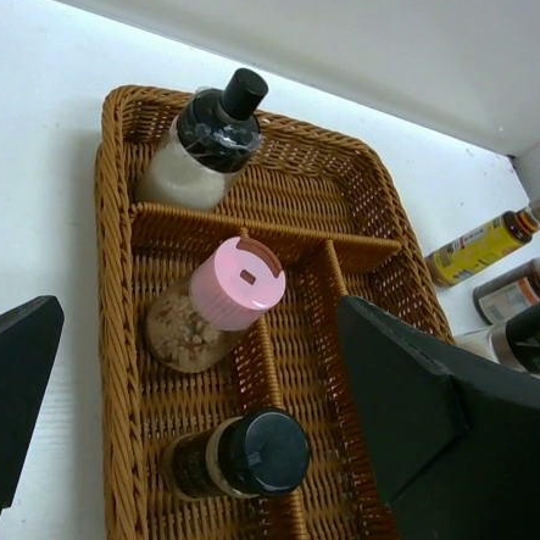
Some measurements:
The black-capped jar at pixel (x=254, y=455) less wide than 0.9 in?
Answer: No
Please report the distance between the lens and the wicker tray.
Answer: 19.5 in
